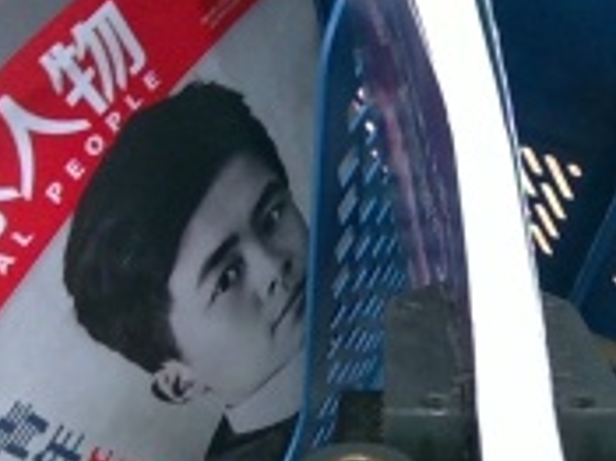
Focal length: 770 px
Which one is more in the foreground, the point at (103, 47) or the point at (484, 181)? point at (484, 181)
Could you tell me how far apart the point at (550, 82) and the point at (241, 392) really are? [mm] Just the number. 181
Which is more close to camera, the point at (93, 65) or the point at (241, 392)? point at (93, 65)
